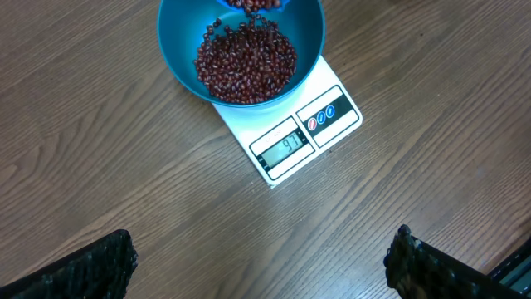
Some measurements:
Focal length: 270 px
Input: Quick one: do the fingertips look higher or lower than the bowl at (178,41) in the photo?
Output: Lower.
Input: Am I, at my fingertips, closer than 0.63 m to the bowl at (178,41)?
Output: Yes.
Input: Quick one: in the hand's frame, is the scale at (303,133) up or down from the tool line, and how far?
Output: Down 0.061 m.
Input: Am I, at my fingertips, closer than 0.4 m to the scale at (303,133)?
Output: Yes.
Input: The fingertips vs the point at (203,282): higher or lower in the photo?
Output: Higher.
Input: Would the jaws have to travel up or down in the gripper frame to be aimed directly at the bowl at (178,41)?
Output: Up.
